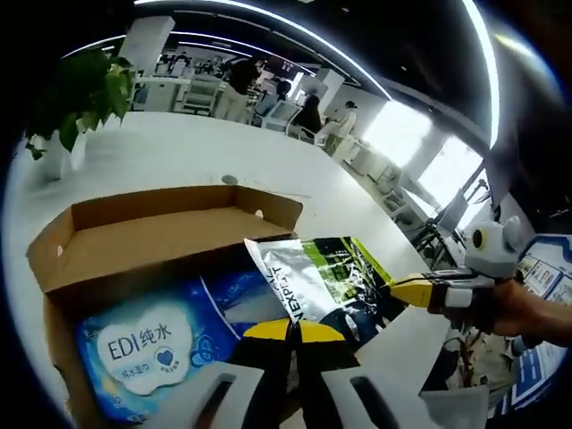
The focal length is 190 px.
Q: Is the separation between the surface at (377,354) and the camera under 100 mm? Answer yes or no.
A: No
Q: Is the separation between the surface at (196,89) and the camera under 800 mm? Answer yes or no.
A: No
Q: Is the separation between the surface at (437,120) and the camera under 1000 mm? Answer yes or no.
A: No
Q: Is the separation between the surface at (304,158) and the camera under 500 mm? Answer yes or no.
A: No
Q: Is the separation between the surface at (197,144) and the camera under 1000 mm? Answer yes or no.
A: Yes
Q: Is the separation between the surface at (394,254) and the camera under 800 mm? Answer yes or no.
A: Yes
